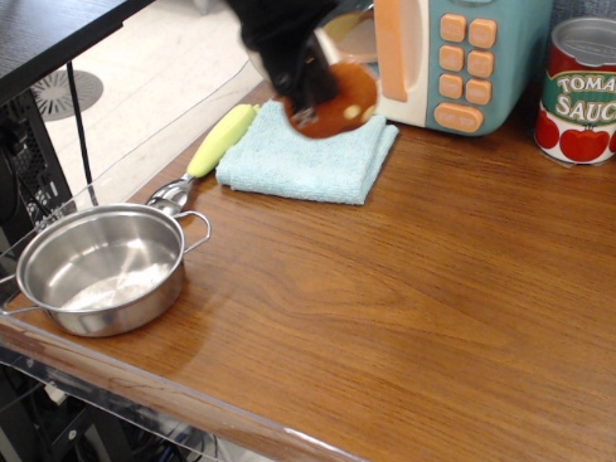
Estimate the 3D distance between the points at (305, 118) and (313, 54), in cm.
3.3
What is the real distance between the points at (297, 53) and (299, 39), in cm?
0.8
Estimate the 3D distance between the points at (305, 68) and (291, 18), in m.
0.027
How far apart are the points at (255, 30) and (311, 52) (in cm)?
2.9
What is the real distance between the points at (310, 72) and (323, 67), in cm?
0.7
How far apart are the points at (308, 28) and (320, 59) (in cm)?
2.4
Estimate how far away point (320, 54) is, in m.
0.390
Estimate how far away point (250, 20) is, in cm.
36.7
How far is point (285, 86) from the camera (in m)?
0.361
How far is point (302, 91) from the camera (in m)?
0.380
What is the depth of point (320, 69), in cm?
39.6
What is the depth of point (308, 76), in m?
0.390
